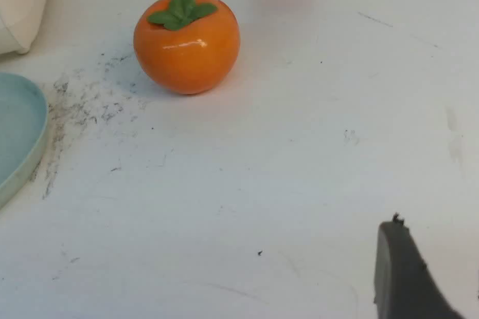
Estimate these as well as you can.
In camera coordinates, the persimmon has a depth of 0.35m.
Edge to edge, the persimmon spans 0.08m.
